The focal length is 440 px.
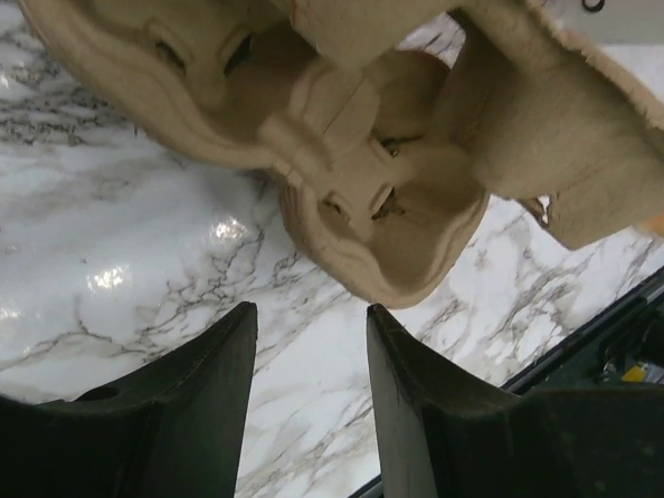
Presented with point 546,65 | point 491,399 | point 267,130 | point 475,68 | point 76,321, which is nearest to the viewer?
point 491,399

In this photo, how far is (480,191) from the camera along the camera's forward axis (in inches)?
8.93

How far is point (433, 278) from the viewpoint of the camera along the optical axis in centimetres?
22.4

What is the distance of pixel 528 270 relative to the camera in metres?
0.382

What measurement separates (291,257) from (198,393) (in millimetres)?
170

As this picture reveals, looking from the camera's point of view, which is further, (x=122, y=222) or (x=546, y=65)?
(x=122, y=222)

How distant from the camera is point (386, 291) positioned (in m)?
0.208

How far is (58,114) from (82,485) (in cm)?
16.7

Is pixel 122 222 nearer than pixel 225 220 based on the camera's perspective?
Yes

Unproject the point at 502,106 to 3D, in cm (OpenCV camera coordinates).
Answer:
(5.0, -4.2, 12.9)

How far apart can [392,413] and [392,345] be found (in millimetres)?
18

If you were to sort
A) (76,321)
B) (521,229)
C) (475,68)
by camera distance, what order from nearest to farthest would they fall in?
(475,68)
(76,321)
(521,229)

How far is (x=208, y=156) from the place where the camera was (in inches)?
5.77

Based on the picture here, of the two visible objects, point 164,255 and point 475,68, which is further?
point 164,255

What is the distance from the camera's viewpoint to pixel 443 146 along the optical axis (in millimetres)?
224

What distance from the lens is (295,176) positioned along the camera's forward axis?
16.9 cm

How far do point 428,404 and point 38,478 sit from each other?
1.89 inches

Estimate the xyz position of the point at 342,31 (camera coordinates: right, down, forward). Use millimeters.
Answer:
(3, -56, 113)

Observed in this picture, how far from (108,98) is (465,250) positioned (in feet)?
0.860

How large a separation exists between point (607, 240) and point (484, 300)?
0.188m

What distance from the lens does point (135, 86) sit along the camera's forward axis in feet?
0.427

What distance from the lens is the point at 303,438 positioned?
11.33 inches

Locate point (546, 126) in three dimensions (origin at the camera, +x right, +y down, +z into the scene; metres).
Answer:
(0.059, -0.034, 0.120)
